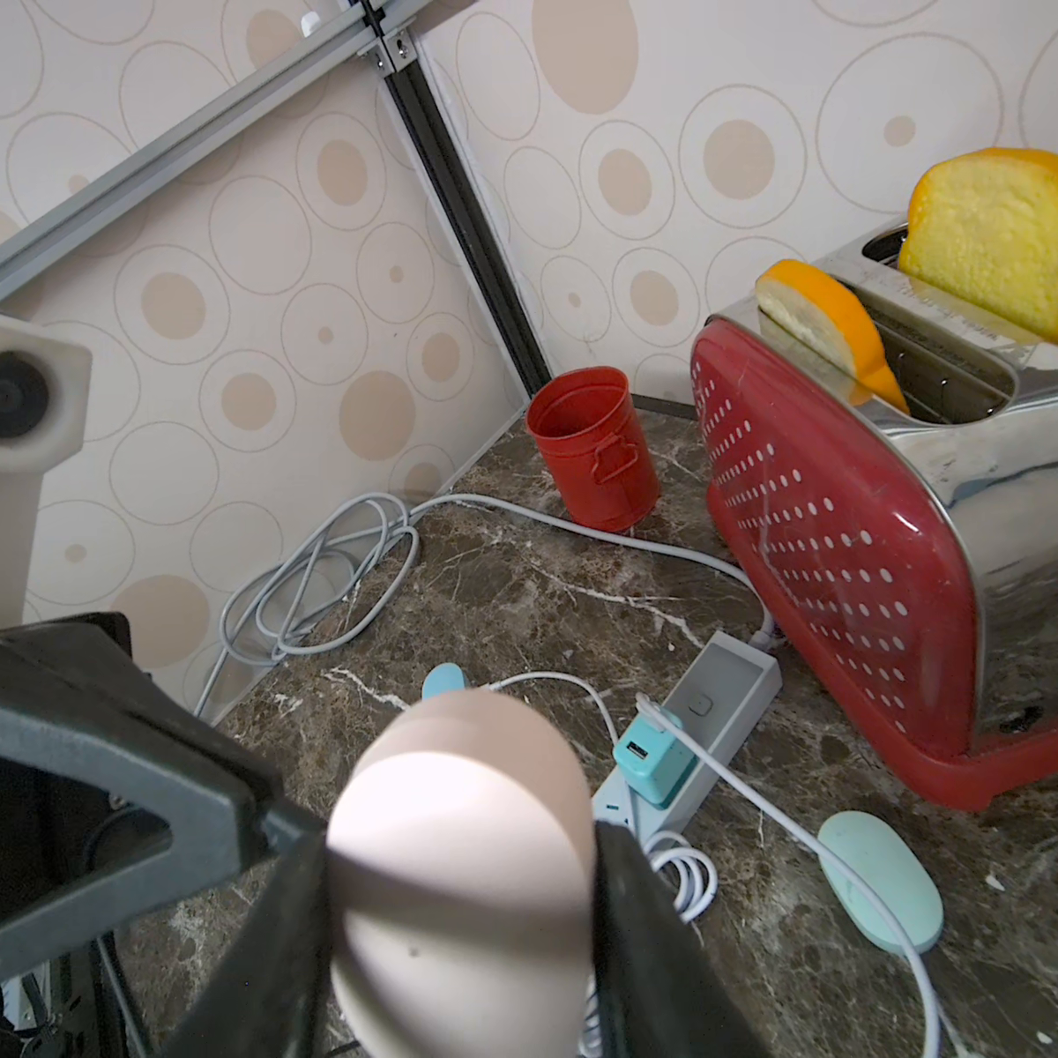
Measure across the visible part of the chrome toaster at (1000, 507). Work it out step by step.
Actual span ≈ 21.1 cm
Edges: (1000, 318), (1000, 792)
Span in the image = 792 - 318 = 474 px
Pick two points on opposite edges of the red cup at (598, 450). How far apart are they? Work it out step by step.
Actual span ≈ 8.6 cm
Edges: (547, 466), (644, 437)
Span in the image = √((644 - 547)² + (466 - 437)²) = 101 px
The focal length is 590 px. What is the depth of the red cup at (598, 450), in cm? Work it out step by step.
Depth = focal length · actual span / span in the image = 590 · 8.6 / 101 = 50.2 cm
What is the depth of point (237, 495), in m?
0.670
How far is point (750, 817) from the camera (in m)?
0.357
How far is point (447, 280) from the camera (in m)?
0.740
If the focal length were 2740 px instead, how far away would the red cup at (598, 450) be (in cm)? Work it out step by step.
Depth = focal length · actual span / span in the image = 2740 · 8.6 / 101 = 233.3 cm
